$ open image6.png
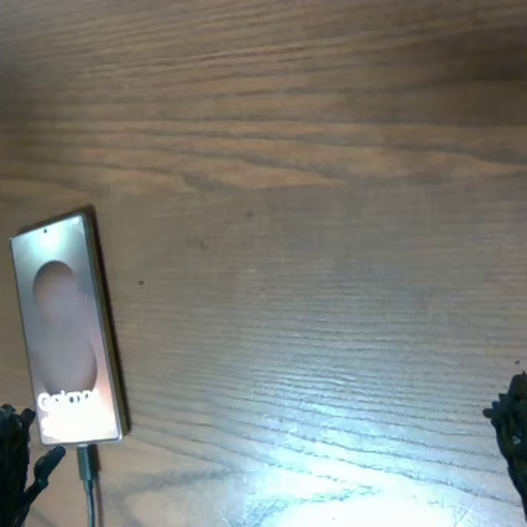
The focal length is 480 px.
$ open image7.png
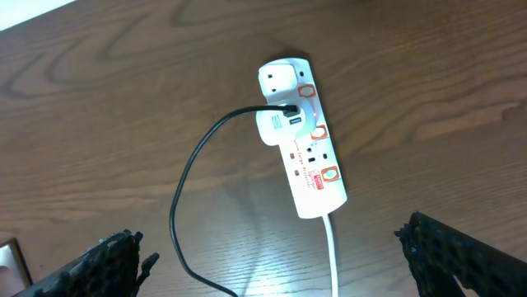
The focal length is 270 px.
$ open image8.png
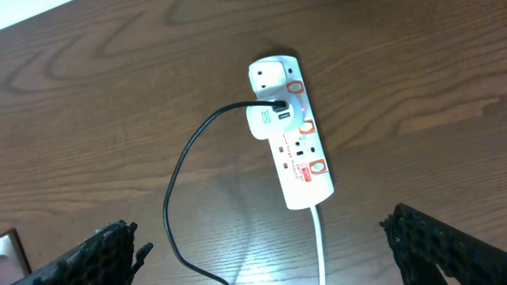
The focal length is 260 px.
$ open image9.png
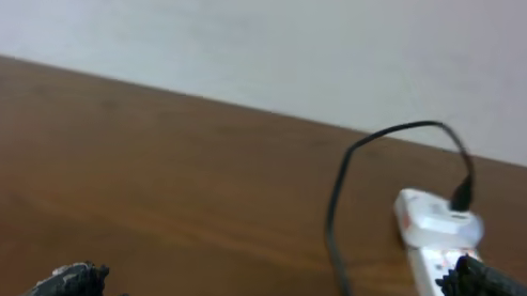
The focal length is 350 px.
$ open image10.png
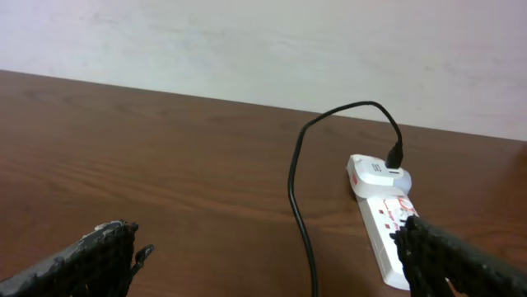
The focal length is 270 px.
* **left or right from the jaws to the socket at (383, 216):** right
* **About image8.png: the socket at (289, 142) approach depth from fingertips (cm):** 24
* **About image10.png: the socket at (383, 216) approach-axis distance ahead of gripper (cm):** 18
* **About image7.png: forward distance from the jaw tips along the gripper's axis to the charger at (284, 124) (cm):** 22
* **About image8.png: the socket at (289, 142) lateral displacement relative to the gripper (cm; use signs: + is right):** +5
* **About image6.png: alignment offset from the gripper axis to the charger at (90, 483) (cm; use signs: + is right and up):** -11, -22
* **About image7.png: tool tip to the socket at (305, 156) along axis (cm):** 23
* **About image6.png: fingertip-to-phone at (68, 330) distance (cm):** 28
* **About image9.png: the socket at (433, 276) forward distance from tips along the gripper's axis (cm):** 17
